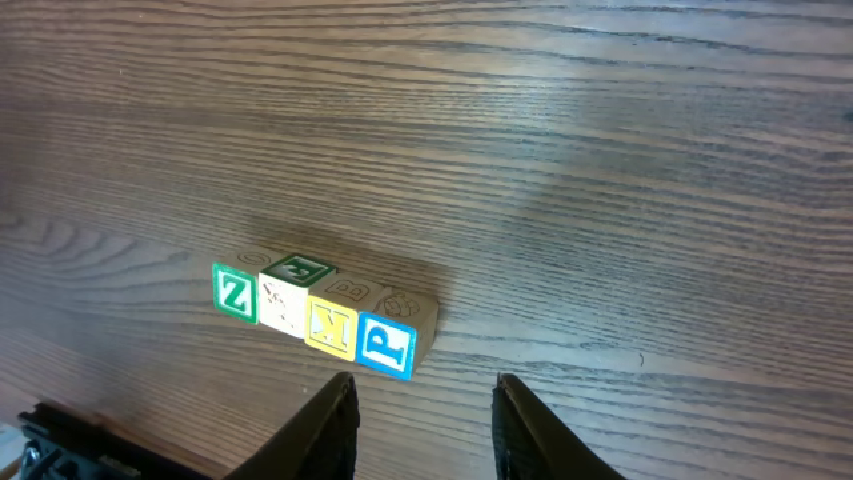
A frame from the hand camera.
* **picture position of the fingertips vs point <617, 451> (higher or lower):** higher
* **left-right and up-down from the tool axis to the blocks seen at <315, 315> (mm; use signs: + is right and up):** -54, -53
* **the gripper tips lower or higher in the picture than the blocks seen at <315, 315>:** lower
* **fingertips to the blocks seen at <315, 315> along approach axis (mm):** 107
